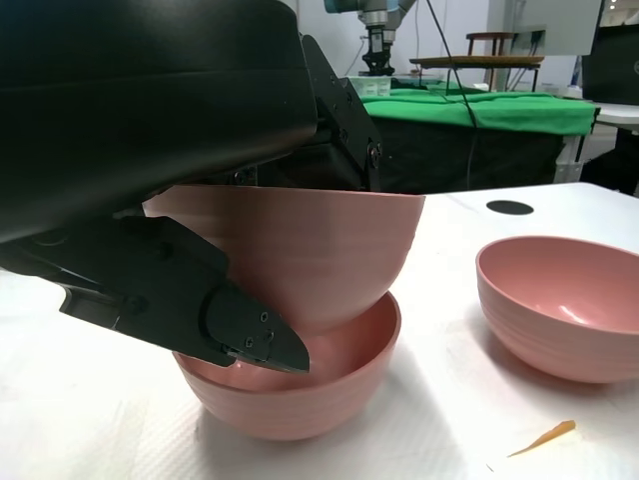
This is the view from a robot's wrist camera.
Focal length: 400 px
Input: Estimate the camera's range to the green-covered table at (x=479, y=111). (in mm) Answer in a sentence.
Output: The estimated depth of the green-covered table at (x=479, y=111) from the camera is 888mm.
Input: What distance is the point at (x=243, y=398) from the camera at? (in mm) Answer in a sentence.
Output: The distance between the lens and the point at (x=243, y=398) is 150mm.
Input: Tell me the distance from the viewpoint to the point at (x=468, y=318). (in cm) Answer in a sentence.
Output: From where the picture was taken, the point at (x=468, y=318) is about 30.3cm away.
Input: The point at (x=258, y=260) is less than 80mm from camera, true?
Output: Nope
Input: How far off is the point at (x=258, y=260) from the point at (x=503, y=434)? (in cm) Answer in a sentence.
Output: The distance of the point at (x=503, y=434) from the point at (x=258, y=260) is about 16.9cm.
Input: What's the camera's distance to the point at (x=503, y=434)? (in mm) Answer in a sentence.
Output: From the viewpoint of this photo, the point at (x=503, y=434) is 205mm away.
